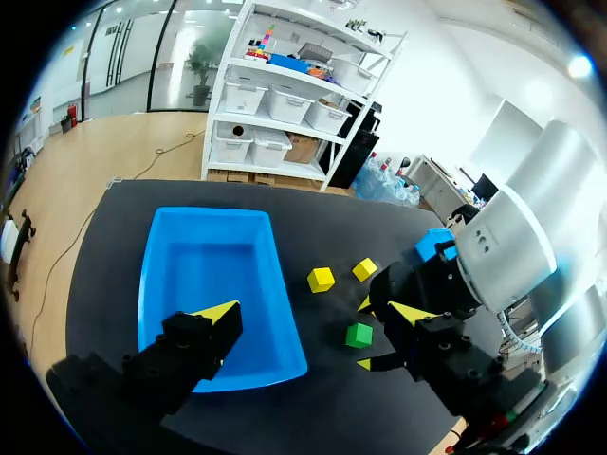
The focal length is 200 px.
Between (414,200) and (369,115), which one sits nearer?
(369,115)

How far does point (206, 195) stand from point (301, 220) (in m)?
0.207

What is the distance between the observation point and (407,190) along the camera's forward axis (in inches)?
74.34

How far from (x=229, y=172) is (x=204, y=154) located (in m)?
0.301

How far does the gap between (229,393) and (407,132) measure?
2.952 metres

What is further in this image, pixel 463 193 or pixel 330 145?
pixel 463 193

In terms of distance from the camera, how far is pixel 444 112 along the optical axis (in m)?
2.072

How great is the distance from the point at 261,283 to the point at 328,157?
178.9 centimetres

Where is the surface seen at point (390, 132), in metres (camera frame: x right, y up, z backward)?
(1.003, 1.293, -2.222)

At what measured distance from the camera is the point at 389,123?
211.5 centimetres

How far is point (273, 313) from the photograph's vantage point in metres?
0.239

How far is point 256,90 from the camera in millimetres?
1050

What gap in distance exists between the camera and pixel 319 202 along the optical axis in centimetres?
49.2

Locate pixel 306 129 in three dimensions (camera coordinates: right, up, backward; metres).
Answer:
(-0.045, 0.763, -1.349)

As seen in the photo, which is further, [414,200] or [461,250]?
[414,200]

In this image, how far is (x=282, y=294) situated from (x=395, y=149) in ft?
9.209

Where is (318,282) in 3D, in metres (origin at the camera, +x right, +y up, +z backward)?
(0.008, -0.078, -0.303)

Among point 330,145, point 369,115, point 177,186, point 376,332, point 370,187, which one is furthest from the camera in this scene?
point 370,187

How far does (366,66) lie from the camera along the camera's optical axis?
1391 mm

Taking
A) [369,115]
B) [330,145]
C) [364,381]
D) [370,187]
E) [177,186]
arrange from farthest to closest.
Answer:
[370,187] → [330,145] → [369,115] → [177,186] → [364,381]

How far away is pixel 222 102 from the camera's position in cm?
118.7

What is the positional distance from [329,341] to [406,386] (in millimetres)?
179

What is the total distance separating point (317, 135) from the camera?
1.407 metres
